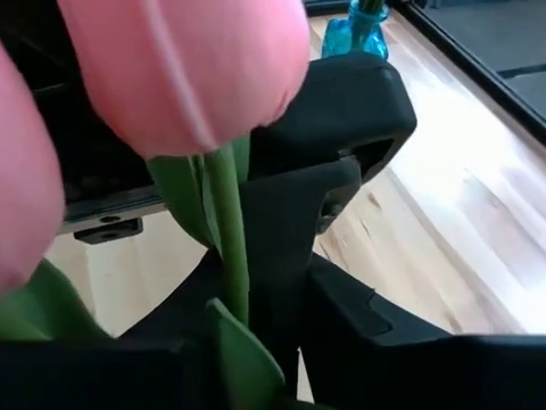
- Does the vase lie left or right of the jaws?
- right
- The green stem located at x=225, y=210 is to the right of the end effector, true? (yes/no)
- no
- With depth held fixed, what translation aligns the gripper with the pink tulip-like bud located at x=195, y=63? A rough figure will do. Spell it out.
- left two centimetres, then up six centimetres
- the 3d offset from hand to the leaf located at x=253, y=375 in hand frame
A rough figure will do. Spell it out.
- left one centimetre, then down one centimetre, then back four centimetres
- tcp to the vase along the approach axis, how far
A rough figure will do. Spell it out.
- thirty-seven centimetres
